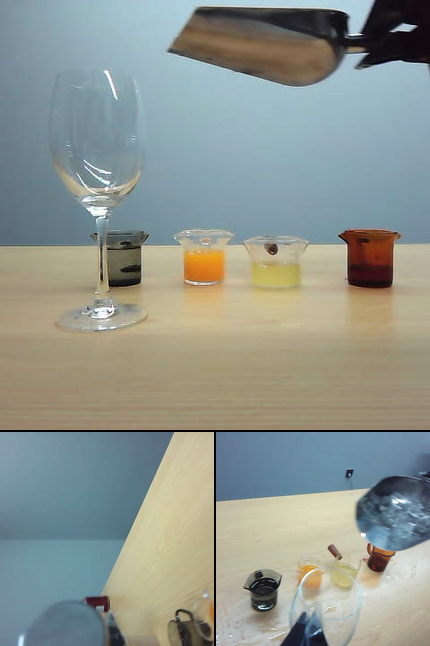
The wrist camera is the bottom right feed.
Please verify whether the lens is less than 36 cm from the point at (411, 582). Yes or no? No.
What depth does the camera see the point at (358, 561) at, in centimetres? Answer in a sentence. The depth is 54.9 cm.
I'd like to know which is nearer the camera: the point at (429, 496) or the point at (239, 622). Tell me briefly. The point at (429, 496).
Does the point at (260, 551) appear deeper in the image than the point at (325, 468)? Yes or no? No.
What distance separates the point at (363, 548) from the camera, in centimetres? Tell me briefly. About 60.1 cm.
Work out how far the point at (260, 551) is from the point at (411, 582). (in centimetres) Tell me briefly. Approximately 39.6 cm.
